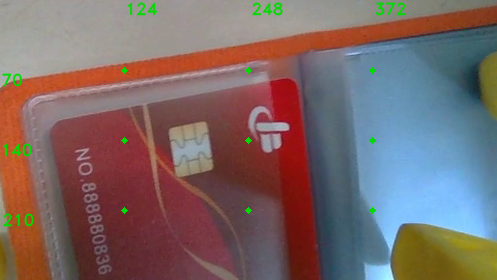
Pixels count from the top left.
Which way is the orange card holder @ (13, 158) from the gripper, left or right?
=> left
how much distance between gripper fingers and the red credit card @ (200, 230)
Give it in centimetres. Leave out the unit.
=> 0.5
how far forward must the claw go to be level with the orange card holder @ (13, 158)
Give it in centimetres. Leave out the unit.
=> 0.8
